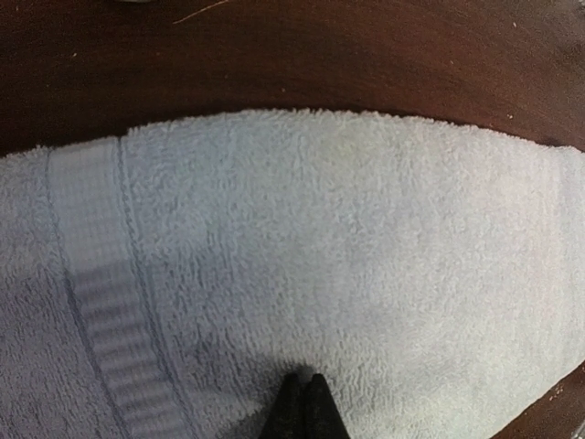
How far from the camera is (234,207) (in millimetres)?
85

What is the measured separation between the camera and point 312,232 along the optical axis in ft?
0.30

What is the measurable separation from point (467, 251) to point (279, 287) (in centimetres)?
8.2

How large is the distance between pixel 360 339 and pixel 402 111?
87 millimetres

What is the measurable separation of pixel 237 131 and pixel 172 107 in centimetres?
2.2

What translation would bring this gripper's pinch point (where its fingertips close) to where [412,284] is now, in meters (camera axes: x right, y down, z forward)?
(0.039, -0.033, 0.011)

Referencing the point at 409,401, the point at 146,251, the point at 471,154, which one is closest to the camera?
the point at 146,251

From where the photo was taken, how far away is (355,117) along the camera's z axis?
100mm

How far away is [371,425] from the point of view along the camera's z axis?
96mm

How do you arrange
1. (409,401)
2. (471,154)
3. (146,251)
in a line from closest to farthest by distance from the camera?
1. (146,251)
2. (409,401)
3. (471,154)

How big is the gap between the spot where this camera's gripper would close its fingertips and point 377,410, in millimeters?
30

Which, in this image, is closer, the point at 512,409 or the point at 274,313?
the point at 274,313

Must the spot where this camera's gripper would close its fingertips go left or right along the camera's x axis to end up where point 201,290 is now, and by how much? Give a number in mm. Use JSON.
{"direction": "left", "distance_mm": 28}

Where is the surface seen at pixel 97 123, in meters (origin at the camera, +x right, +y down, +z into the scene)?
(-0.061, -0.032, 0.075)

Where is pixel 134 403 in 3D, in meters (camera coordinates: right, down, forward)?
(-0.049, 0.052, 0.072)

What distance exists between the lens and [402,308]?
0.333 ft

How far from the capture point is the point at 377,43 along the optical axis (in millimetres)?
110

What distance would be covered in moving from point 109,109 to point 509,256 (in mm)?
179

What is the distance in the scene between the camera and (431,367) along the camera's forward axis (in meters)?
0.10

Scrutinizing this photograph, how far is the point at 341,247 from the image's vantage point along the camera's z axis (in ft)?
0.31

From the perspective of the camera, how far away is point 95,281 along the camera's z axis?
0.07 meters

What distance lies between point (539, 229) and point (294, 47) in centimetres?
16.4

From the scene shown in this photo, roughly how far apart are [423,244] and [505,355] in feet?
0.29

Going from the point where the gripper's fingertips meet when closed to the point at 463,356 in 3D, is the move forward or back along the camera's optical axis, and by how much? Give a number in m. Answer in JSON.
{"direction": "forward", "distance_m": 0.019}

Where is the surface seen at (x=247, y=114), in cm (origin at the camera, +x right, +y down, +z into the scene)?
(-1.6, -3.4, 8.7)

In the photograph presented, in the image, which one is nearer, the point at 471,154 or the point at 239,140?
the point at 239,140
